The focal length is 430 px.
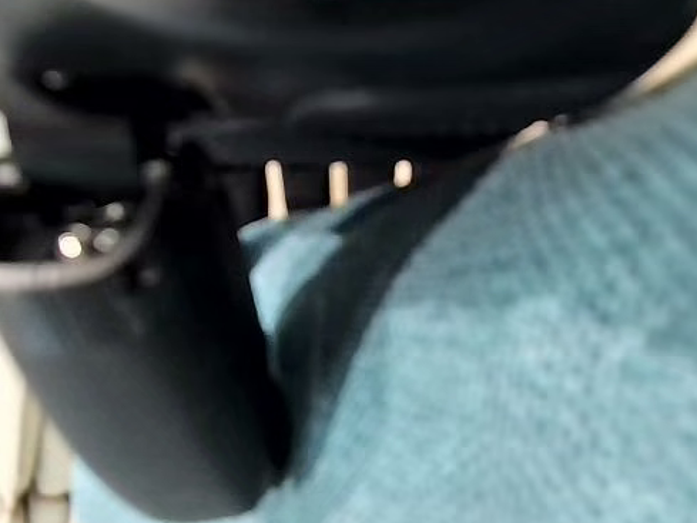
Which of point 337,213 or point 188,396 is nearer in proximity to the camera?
point 188,396

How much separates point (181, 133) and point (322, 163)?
0.084ft

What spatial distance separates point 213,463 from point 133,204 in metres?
0.055

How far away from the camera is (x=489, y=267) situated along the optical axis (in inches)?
2.88

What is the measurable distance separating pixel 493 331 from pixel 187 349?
0.052 m

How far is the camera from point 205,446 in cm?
8.6

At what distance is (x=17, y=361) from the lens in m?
0.070

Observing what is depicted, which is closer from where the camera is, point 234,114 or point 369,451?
point 234,114

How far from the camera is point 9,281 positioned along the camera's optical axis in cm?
6.2

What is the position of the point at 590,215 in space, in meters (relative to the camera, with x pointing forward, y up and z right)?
(0.063, 0.007, 0.036)

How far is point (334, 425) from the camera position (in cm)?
9.4

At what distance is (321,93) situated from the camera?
58 mm

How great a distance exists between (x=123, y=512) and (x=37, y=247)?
107mm

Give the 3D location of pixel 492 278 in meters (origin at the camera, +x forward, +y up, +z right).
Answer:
(0.072, -0.003, 0.024)

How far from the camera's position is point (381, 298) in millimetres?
88

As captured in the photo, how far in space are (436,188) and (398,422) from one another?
48mm

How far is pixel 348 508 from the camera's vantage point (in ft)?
0.304

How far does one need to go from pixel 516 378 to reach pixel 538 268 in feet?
0.062

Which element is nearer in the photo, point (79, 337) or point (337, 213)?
point (79, 337)

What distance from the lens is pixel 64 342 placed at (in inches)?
2.66

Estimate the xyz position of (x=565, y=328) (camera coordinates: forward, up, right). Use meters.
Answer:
(0.065, -0.010, 0.033)
